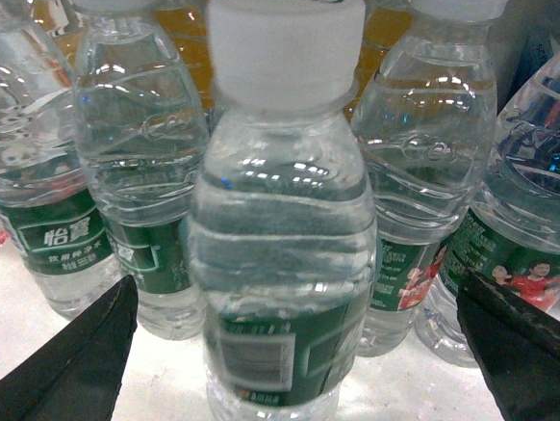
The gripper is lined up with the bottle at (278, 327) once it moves 0.4cm to the left and 0.7cm down.
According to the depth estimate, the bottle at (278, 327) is 9.8cm from the camera.
